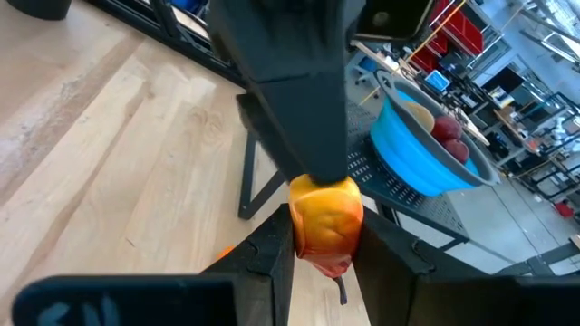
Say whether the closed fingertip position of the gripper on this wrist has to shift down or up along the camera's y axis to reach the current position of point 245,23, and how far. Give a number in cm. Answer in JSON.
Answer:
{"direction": "up", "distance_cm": 6.4}

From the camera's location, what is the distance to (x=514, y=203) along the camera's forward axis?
499.7 cm

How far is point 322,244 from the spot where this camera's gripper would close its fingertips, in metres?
0.019

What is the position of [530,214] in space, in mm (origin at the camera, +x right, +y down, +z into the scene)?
(4233, 875, 5117)

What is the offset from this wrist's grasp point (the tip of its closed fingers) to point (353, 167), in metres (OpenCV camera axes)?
(0.066, -0.014, 0.246)

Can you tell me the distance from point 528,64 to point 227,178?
5.921 m

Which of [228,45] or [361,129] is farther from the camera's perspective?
[361,129]

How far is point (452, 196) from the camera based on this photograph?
348.4cm

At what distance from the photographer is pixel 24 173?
10.57 inches

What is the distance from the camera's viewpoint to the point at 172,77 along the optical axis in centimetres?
48.3

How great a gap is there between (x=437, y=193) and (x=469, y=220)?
3.476 m

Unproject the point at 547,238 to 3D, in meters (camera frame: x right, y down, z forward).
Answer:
(4.240, 1.222, 4.783)

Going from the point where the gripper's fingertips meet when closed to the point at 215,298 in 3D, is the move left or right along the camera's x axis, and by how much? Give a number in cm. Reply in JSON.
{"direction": "left", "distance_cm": 2.0}

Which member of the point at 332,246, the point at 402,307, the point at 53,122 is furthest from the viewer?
the point at 53,122

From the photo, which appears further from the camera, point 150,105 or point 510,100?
point 510,100

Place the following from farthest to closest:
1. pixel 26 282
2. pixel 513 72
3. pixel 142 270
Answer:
pixel 513 72 → pixel 142 270 → pixel 26 282

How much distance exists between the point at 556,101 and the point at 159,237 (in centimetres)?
621.0

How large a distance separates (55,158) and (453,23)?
531.7 centimetres

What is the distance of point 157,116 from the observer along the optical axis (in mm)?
410

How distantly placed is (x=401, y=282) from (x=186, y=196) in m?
0.329

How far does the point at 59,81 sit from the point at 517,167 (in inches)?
257.54

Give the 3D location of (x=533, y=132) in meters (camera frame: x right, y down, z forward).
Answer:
(4.077, -0.539, 4.872)

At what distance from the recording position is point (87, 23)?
17.52 inches

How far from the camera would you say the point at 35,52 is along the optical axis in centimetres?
35.8

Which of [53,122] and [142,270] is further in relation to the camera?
[53,122]

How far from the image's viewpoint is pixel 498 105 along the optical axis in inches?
194.72

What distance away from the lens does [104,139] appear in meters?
0.338
